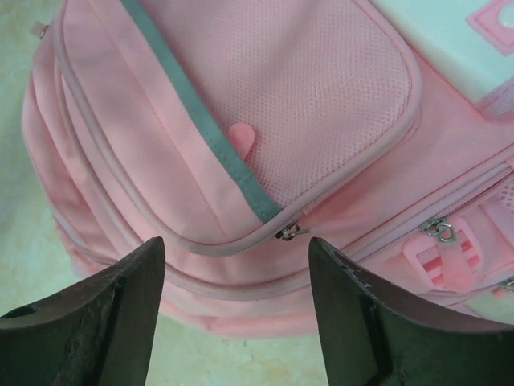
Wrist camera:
the bag at (x=245, y=126) distance from fingertips: 5.8 cm
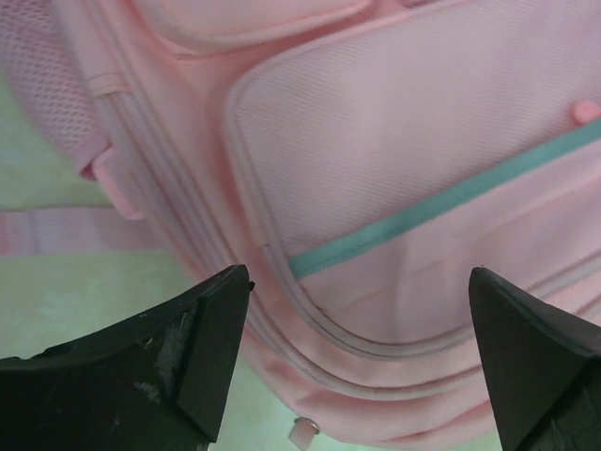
the pink strap at (x=49, y=230) distance from fingertips: 19.6 cm
